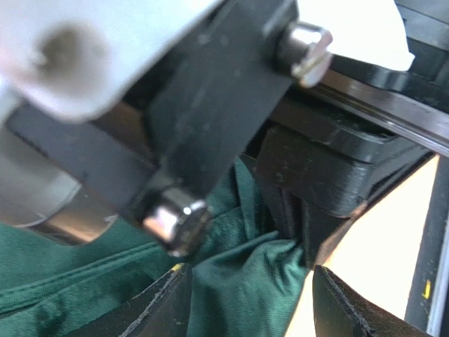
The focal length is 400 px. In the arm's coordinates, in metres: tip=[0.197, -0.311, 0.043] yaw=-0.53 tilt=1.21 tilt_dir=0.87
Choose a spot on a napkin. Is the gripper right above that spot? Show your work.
Napkin: pixel (245, 310)
Going straight down, the gripper lands at: (227, 281)
Gap right in the picture ≈ 0.007 m
Gap up in the picture ≈ -0.012 m
Picture right, in the arm's axes = (cos(yaw), sin(yaw)) = (cos(-0.53), sin(-0.53)) = (0.863, -0.506)
Picture up, in the arm's axes = (-sin(yaw), cos(yaw)) = (0.506, 0.863)
Move = gap right * picture right + gap up * picture up = 0.007 * (0.863, -0.506) + (-0.012) * (0.506, 0.863) = (0.000, -0.014) m
Goal = tip + move = (0.197, -0.311) + (0.000, -0.014) = (0.197, -0.325) m
Distance to move = sqrt(0.000^2 + (-0.014)^2) = 0.014 m
Lined up (within 0.02 m)? 0.014 < 0.02, so yes
